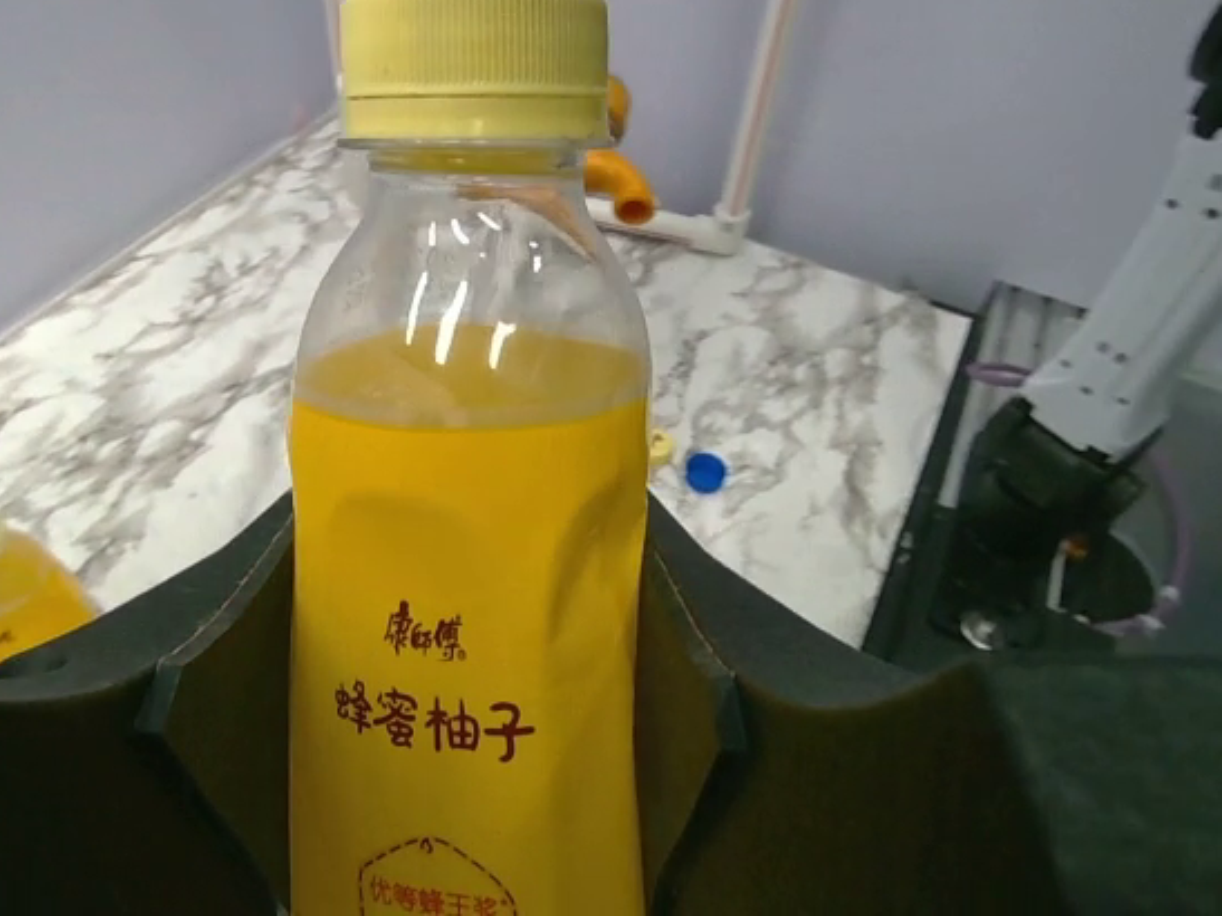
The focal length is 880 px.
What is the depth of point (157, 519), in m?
0.62
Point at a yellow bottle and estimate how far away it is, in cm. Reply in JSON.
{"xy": [3, 593], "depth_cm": 38.1}
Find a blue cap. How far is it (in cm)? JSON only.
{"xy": [702, 468], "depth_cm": 66.3}
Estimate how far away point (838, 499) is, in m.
0.66
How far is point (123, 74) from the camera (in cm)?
77.0
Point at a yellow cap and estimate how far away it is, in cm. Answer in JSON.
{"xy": [454, 54], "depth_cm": 8.6}
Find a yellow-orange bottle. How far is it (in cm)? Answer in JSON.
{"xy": [474, 369], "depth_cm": 9.3}
